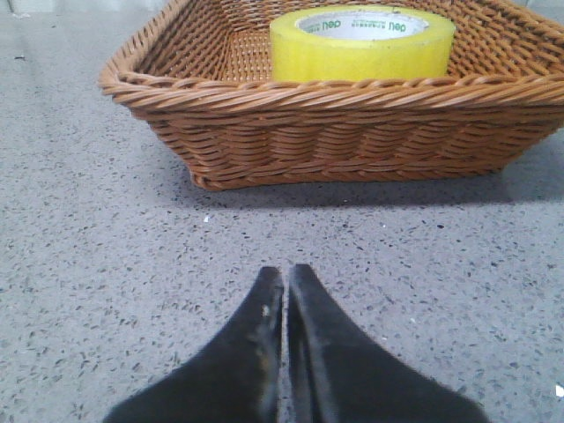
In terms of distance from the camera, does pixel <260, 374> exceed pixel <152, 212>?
no
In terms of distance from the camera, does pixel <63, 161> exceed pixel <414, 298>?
yes
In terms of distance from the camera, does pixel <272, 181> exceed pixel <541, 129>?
yes
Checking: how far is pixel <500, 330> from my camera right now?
0.163 m
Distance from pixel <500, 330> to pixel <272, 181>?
0.126 m
